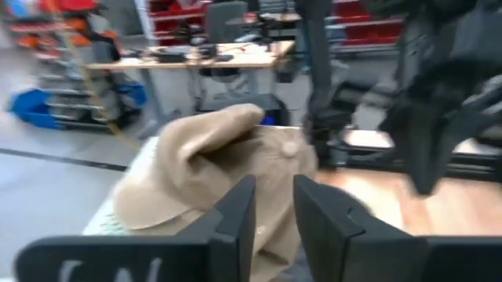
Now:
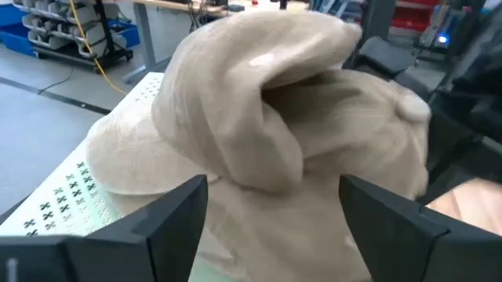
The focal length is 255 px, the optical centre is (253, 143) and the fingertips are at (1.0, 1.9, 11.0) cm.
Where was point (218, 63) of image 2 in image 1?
[170, 147]
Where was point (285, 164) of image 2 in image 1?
[213, 194]
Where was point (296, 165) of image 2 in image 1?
[221, 193]
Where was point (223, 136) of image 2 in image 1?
[179, 184]
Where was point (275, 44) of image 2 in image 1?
[198, 134]
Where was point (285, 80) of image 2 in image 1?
[209, 148]
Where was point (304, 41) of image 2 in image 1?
[211, 130]
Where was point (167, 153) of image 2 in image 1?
[159, 197]
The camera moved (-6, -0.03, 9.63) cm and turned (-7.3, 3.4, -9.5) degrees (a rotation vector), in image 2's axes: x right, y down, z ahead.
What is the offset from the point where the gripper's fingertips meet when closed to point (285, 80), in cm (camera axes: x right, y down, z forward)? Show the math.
In image 1: (209, 148)
Lens distortion: small
Without the rotation = (209, 148) rotated by (7.3, -3.4, 9.5) degrees = (195, 107)
Shift in x = 195 - 285 = -90 px
Pixels from centre = 195 - 253 = -58 px
Depth = (focal length * move right - pixels from centre * move ahead) / shift = (255 * (-6) - (-58) * 9.63) / (-90) = (-1530 - (-558.54)) / (-90) = -971.46 / (-90) = 10.8 cm
Right of the camera = (x - centre x) * depth / focal length = (285 - 253) * 10.8 / 255 = 1.4 cm
Down from the camera = (y - centre y) * depth / focal length = (80 - 143) * 10.8 / 255 = -2.7 cm
Offset = (right, down, depth) - fingertips = (1.4, -2.7, 10.8) - (1.0, 1.9, 11.0) = (0.4, -4.6, -0.2) cm
Between the fingers? no
